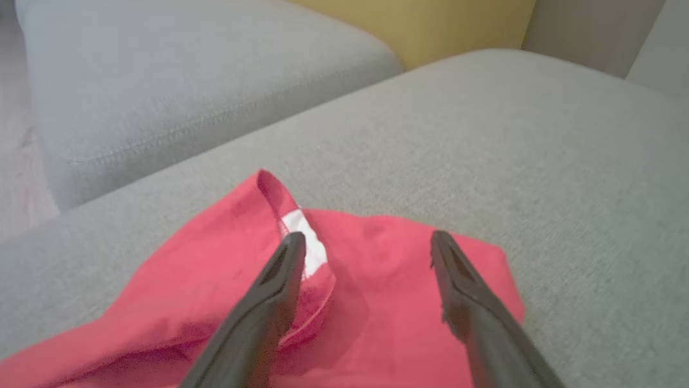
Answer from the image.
Operator: Of the garment at (379, 330) and the point at (182, 139), which lies nearer to the camera?
Robot: The garment at (379, 330), by the look of it.
Operator: Okay, the point at (380, 308) versus the point at (242, 226): which one's closer to the camera?
Robot: The point at (380, 308) is nearer the lens.
Operator: Which is nearest the camera out of the point at (371, 274) and the point at (664, 86)?
Robot: The point at (371, 274) is nearer the lens.
Operator: Say the depth of the point at (595, 298). (Unit: centimetres)
Robot: Approximately 15.7 centimetres.
Operator: distance camera the point at (17, 304)
(Unit: centimetres)
Robot: It's roughly 17.8 centimetres from the lens.
